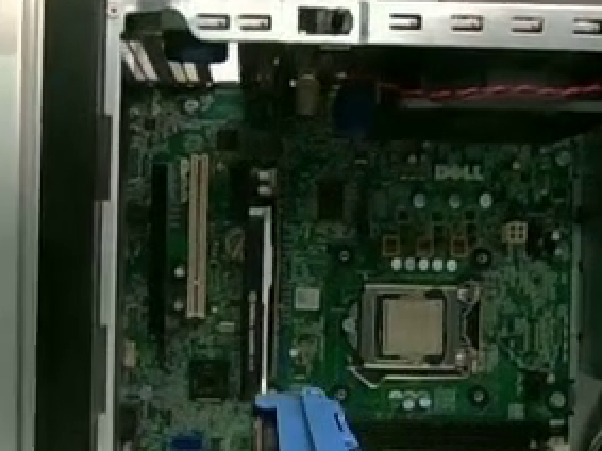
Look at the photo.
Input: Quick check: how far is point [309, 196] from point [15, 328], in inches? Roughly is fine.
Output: 7 inches
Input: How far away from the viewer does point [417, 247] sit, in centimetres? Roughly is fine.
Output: 45 centimetres
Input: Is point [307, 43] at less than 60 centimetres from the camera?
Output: yes
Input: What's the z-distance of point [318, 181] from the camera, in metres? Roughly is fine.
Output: 0.46 metres
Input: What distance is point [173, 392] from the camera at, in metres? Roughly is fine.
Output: 0.45 metres
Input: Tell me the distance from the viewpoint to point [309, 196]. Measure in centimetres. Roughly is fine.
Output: 46 centimetres
